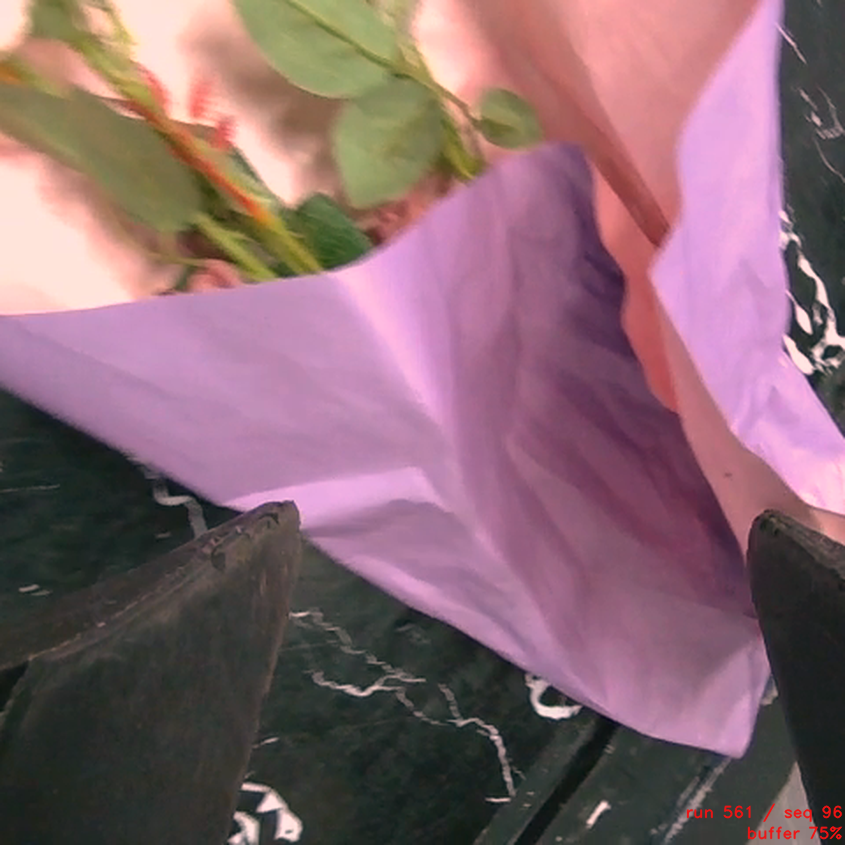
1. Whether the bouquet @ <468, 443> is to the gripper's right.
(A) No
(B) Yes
A
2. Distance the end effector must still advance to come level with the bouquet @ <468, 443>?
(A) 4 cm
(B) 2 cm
A
